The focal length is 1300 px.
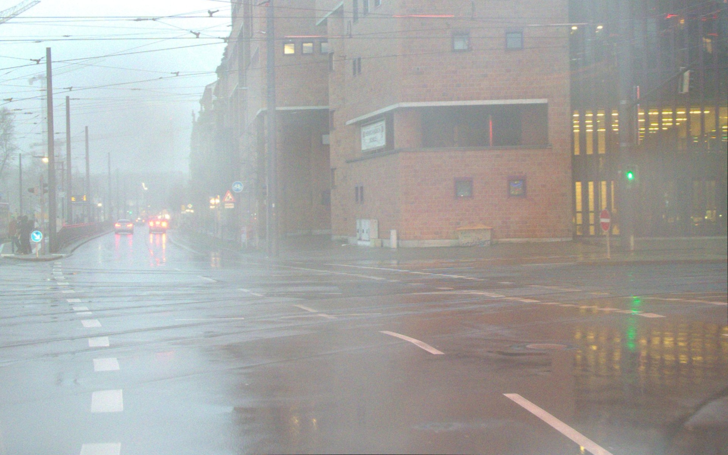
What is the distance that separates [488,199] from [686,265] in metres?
25.4

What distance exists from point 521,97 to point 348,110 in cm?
1756

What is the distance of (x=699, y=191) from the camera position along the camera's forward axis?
56181 millimetres

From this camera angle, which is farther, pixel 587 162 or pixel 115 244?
pixel 587 162

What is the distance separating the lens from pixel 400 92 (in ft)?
200

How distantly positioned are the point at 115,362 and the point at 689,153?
45920 mm

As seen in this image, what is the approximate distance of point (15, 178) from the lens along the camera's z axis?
49620mm

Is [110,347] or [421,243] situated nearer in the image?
[110,347]

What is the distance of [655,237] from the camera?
57022 mm

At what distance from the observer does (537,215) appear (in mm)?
58580

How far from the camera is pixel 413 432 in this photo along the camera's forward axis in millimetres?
9116

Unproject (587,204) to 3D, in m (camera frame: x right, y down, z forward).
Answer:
(10.33, -0.85, 59.24)

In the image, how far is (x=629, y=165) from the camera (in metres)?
50.5

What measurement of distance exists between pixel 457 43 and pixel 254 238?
741 inches

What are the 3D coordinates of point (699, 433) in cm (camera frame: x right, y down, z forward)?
(235, 146, 906)

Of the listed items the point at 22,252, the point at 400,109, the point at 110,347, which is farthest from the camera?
the point at 400,109

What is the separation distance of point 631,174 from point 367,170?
20.6 m

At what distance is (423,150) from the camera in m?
59.0

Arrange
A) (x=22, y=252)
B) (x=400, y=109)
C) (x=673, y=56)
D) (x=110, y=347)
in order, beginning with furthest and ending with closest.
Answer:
(x=400, y=109) > (x=673, y=56) > (x=22, y=252) > (x=110, y=347)

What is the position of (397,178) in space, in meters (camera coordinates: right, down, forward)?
(1.73, -2.10, 61.67)

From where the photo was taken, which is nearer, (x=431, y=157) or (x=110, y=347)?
(x=110, y=347)

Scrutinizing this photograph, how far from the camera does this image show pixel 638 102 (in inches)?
1978

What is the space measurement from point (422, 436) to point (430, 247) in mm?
50152
